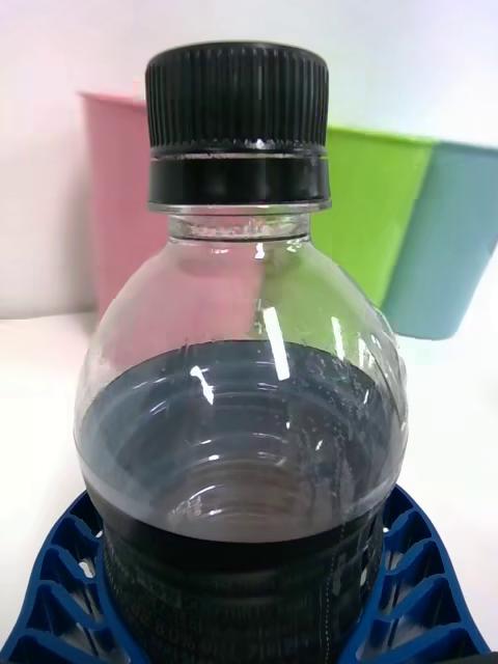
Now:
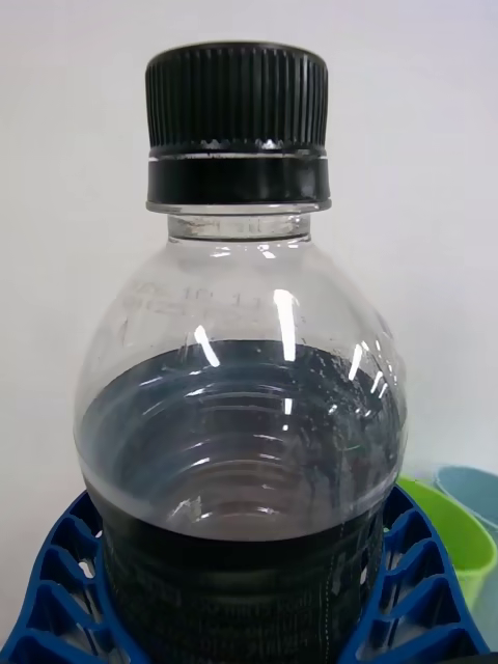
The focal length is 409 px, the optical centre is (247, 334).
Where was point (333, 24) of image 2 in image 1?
out of view
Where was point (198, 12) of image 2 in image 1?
out of view
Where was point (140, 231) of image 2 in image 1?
out of view
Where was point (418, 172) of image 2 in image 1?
out of view
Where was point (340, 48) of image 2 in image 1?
out of view
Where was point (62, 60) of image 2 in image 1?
out of view
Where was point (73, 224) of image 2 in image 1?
out of view
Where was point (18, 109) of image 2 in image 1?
out of view
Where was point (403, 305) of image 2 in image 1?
out of view
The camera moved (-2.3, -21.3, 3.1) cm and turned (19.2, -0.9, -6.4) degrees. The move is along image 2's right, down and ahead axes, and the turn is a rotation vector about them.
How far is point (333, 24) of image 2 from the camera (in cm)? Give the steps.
Same point in image 1: out of view, so can't triangulate
Depth ~ 37.4 cm
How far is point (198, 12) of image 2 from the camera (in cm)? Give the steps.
Same point in image 1: out of view, so can't triangulate
Depth ~ 34.0 cm
